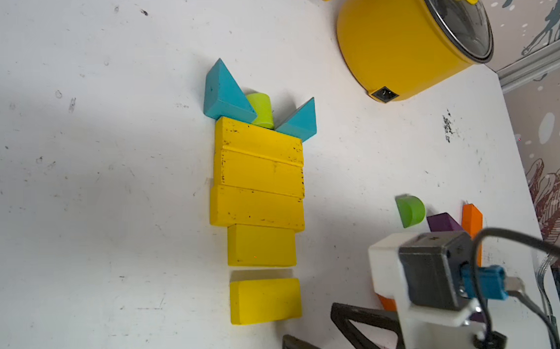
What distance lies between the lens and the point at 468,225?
505 millimetres

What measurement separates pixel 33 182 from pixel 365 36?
0.376 metres

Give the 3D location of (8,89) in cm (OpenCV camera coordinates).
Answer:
(-18.1, -5.3, 21.0)

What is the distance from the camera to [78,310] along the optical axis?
19.8cm

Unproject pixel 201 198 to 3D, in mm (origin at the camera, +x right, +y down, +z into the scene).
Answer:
(-66, 19, 272)

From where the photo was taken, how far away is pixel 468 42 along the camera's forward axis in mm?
385

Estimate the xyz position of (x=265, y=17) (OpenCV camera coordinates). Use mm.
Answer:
(-18, -170, 387)

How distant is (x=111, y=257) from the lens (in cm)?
21.8

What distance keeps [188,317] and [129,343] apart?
0.043 metres

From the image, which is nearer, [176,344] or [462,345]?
[462,345]

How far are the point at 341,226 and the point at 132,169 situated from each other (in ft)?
0.716

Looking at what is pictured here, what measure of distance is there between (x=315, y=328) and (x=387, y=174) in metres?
0.218

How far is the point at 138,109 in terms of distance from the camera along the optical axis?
262 millimetres

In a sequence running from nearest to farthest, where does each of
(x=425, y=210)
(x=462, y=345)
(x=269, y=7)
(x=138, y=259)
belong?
1. (x=462, y=345)
2. (x=138, y=259)
3. (x=269, y=7)
4. (x=425, y=210)

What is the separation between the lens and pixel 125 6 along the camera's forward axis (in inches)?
11.08

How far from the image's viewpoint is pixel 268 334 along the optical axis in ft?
0.895

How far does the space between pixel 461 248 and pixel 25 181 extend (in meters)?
0.258

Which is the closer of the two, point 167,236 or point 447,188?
point 167,236

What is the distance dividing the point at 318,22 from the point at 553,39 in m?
0.643

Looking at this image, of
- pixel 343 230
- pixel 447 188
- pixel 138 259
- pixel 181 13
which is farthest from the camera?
pixel 447 188

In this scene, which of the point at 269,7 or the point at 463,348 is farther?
the point at 269,7

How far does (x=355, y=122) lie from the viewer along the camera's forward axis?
431 millimetres

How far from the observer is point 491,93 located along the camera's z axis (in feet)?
2.499
